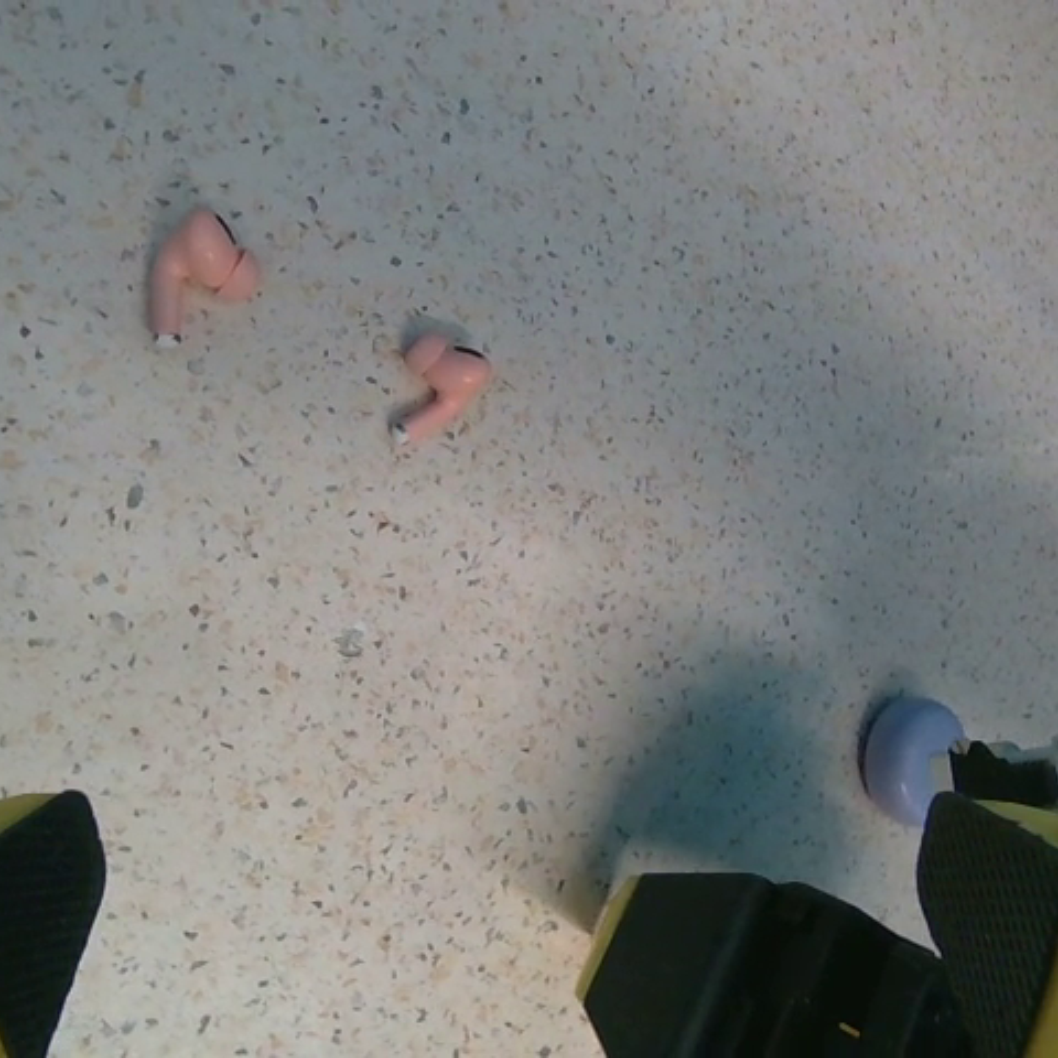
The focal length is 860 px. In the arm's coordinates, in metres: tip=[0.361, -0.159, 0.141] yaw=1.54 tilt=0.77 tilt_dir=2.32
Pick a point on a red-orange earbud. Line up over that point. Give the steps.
Red-orange earbud: pixel (201, 270)
Going straight down, the gripper lands at: (201, 692)
Offset right in the picture ~ -0.005 m
Offset up in the picture ~ 0.097 m
Picture right, in the arm's axes = (cos(yaw), sin(yaw)) = (cos(1.54), sin(1.54)) = (0.031, 1.000)
Picture up, in the arm's axes = (-sin(yaw), cos(yaw)) = (-1.000, 0.031)
Move = offset right * picture right + offset up * picture up = -0.005 * (0.031, 1.000) + 0.097 * (-1.000, 0.031) = (-0.097, -0.002) m
Goal = tip + move = (0.361, -0.159) + (-0.097, -0.002) = (0.264, -0.161) m
Distance to move = sqrt((-0.097)**2 + (-0.002)**2) = 0.097 m
Already lined up (within 0.02 m)? 0.097 >= 0.02, so no
